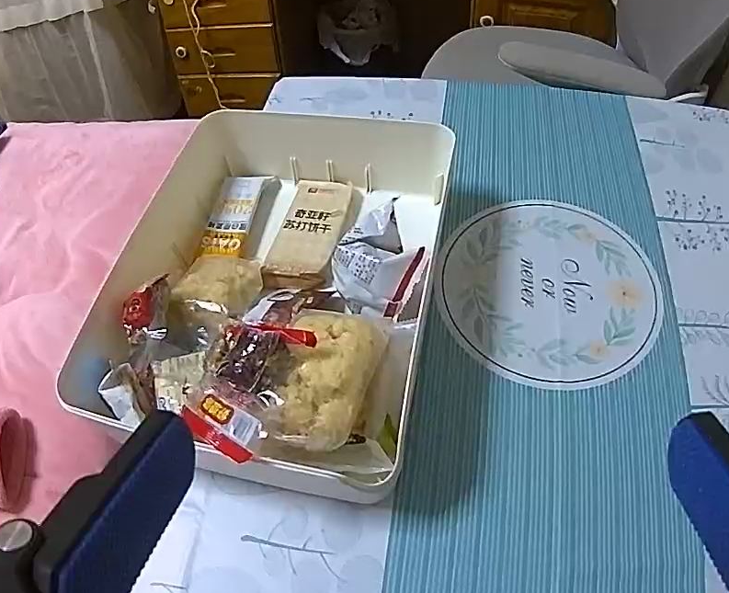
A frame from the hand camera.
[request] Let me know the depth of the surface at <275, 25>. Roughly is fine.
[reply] roughly 1.31 m
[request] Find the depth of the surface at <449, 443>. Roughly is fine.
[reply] roughly 0.40 m
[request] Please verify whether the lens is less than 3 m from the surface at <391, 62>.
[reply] yes
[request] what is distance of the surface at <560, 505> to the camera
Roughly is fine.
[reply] roughly 0.36 m
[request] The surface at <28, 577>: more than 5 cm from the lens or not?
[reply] yes
